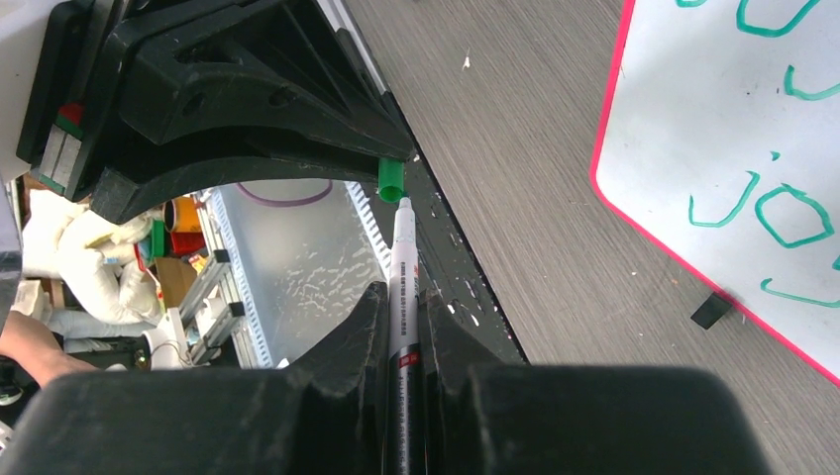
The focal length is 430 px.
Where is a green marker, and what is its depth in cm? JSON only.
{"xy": [392, 168], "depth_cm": 19.0}
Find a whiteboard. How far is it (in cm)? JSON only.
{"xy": [715, 163], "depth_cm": 23.2}
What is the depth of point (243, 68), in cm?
11.5
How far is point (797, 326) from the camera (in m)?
0.248
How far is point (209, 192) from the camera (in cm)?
90.6
